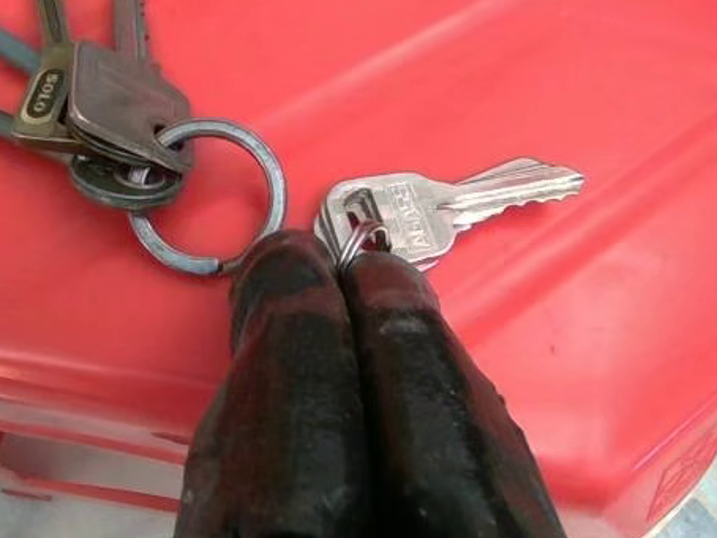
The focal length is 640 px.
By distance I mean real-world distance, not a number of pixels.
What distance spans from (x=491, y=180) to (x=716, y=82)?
0.07 meters

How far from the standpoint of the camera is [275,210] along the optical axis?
0.360ft

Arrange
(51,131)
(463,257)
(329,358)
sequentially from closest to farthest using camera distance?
1. (329,358)
2. (51,131)
3. (463,257)

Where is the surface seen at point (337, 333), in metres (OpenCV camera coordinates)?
(-0.002, 0.006, 0.065)

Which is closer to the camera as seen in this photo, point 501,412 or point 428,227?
point 501,412

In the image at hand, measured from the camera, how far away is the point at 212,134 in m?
0.11

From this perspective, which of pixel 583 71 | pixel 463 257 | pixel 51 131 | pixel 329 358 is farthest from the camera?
pixel 583 71

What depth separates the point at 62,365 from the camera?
106 mm

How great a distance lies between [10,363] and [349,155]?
7.3 centimetres

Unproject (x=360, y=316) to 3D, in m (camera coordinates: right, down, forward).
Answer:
(0.000, 0.005, 0.074)

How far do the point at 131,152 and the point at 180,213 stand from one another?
1.7 cm

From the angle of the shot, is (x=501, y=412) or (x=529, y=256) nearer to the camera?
(x=501, y=412)

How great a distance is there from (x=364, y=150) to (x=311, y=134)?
0.035 feet

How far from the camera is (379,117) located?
131 millimetres

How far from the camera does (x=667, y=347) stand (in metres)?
0.13

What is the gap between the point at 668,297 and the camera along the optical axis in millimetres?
133

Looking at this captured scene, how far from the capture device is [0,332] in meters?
0.10

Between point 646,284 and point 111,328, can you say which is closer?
point 111,328

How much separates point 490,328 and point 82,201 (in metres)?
0.08

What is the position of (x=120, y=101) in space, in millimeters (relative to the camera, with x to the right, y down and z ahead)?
(-40, -28, 104)

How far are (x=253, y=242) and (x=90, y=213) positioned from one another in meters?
0.03

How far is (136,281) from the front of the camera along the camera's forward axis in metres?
0.11

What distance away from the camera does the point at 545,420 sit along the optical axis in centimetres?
11.9
